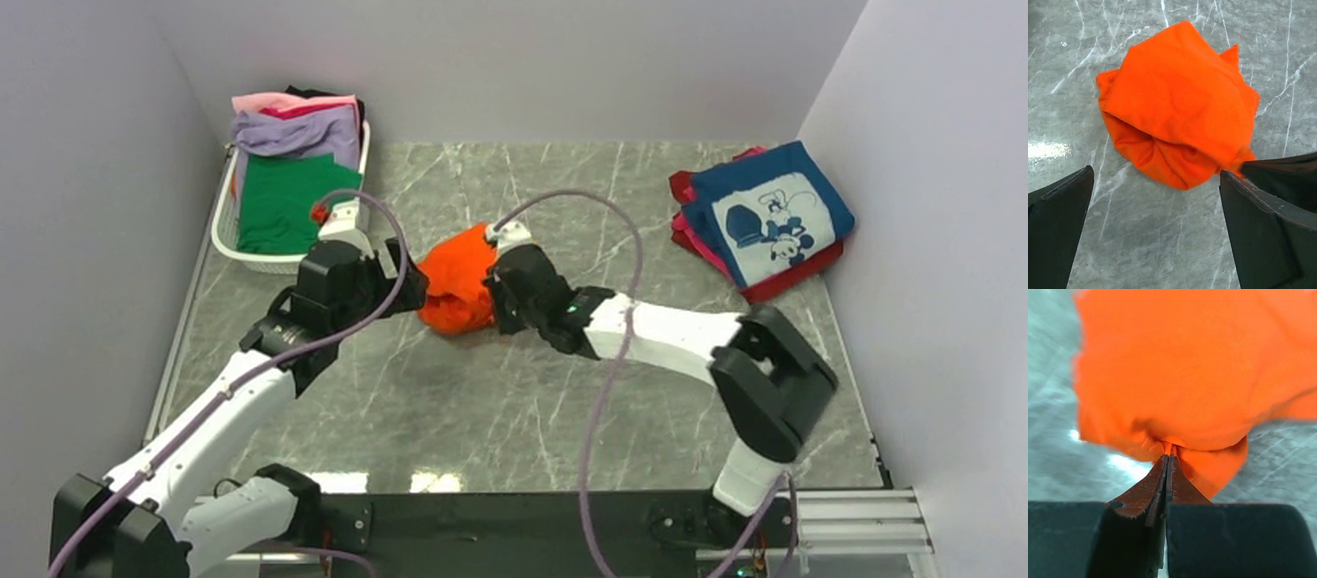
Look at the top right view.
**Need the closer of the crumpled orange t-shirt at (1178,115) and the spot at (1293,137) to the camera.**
The crumpled orange t-shirt at (1178,115).

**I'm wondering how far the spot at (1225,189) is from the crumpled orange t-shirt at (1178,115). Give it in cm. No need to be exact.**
Approximately 14 cm.

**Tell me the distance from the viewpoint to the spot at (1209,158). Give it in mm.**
Approximately 247 mm.

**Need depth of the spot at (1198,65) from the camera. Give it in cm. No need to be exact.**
Approximately 29 cm.

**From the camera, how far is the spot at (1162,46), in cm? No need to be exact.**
Approximately 30 cm.

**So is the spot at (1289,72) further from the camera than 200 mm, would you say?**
Yes.

